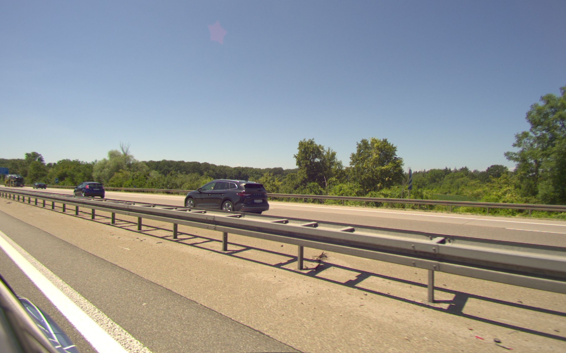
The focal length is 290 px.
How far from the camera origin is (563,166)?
1965 centimetres

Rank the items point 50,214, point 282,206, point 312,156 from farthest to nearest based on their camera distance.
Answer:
point 312,156 > point 50,214 > point 282,206

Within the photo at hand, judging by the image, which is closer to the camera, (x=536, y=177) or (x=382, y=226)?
(x=382, y=226)

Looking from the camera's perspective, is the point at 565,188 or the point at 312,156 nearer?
the point at 565,188

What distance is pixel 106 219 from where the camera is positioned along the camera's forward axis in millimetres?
11657

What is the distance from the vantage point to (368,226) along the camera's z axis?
1074 centimetres

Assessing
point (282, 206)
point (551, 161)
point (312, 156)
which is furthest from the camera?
point (312, 156)

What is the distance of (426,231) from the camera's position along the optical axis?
1005 cm

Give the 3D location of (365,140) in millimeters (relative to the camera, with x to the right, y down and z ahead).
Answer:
(8862, -3527, 30165)

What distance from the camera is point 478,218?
15.3 metres

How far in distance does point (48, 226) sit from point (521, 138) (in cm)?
3396

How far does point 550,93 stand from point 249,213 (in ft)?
77.6

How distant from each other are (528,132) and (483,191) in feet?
20.3

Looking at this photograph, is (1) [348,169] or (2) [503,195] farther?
(1) [348,169]

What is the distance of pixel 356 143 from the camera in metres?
29.9

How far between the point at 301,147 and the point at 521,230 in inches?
943

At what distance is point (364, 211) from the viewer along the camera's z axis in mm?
18490

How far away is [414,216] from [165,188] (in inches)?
1583

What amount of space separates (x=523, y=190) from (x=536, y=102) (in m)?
7.37

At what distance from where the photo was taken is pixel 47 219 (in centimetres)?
1142

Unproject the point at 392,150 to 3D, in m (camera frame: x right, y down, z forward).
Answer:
(11.12, -2.39, 28.75)

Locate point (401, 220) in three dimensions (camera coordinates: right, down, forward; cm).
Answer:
(562, 201, 1349)

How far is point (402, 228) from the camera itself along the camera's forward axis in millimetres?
10300
